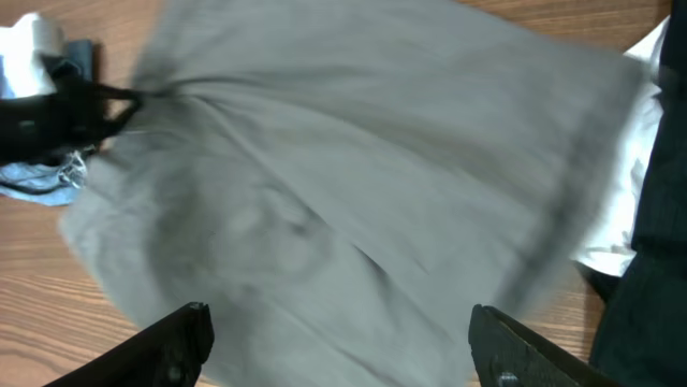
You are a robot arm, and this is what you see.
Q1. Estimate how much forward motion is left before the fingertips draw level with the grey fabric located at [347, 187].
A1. about 25.4 centimeters

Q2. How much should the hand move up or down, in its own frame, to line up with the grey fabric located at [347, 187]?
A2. 7.2 centimeters down

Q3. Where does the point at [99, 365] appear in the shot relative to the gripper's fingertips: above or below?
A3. below

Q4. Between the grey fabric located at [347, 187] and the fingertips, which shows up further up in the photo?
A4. the grey fabric located at [347, 187]

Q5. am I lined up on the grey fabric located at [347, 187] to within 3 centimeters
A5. no

